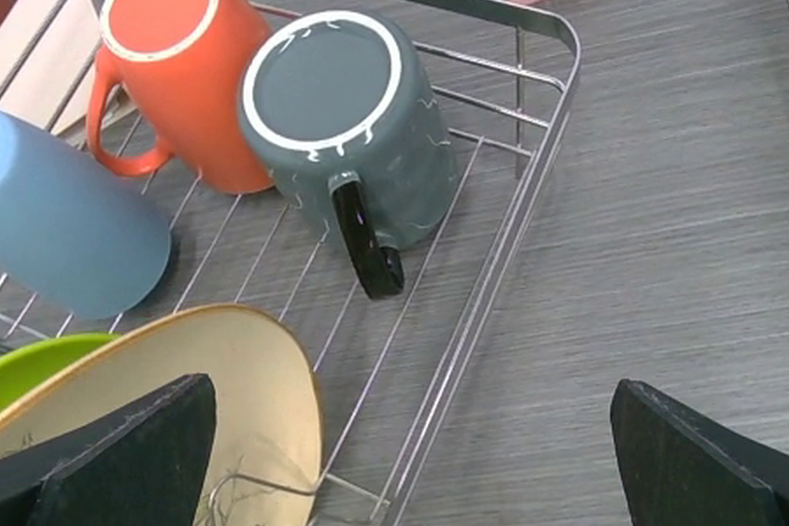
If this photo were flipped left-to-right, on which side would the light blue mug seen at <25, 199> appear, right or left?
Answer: right
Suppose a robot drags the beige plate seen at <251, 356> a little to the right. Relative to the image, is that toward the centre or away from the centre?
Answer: toward the centre
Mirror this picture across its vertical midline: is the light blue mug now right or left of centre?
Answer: right
